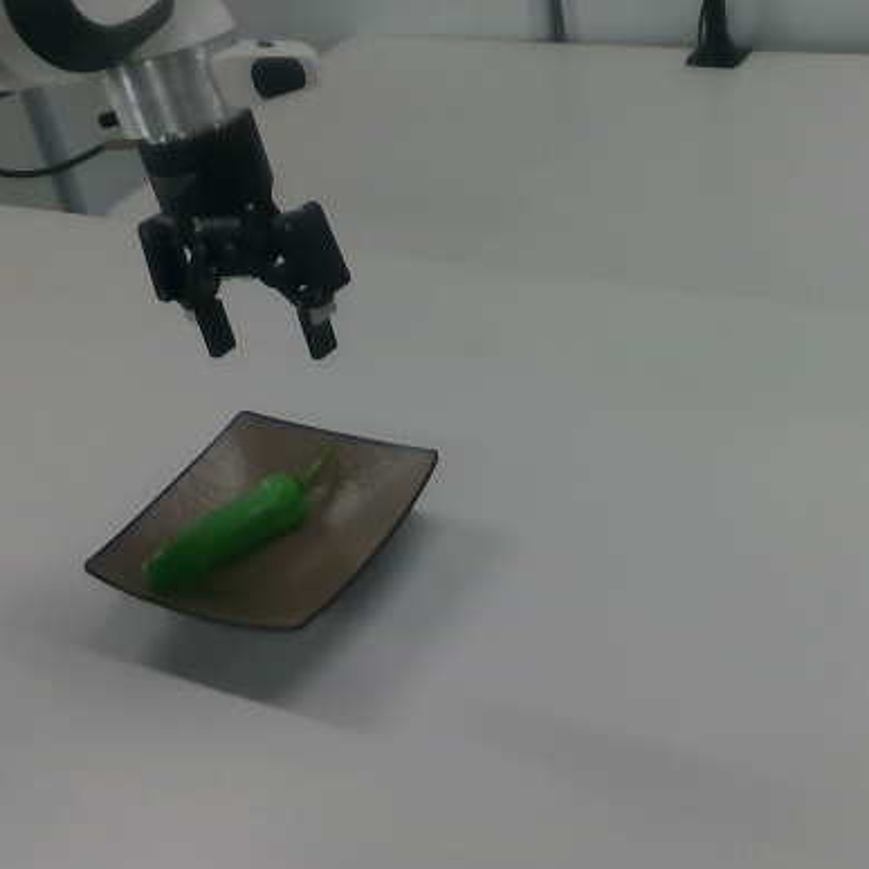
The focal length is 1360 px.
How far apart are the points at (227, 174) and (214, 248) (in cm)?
6.7
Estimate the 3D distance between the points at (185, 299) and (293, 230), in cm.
12.5
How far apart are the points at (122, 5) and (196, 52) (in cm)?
7.7
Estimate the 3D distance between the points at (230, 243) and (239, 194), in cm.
3.7
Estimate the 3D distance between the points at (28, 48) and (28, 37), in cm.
0.7
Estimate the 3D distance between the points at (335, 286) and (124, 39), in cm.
20.5
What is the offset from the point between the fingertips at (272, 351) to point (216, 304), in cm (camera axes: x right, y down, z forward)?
-4.2, -3.3, 1.4
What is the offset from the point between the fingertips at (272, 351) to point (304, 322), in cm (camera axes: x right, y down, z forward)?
2.9, -1.9, -4.4
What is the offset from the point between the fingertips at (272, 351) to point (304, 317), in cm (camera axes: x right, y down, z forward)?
2.9, -2.2, -4.6
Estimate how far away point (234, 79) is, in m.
0.830
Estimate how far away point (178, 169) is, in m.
0.842
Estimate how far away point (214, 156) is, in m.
0.843
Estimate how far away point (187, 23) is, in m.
0.810
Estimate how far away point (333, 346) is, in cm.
91.1
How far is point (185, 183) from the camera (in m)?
0.845
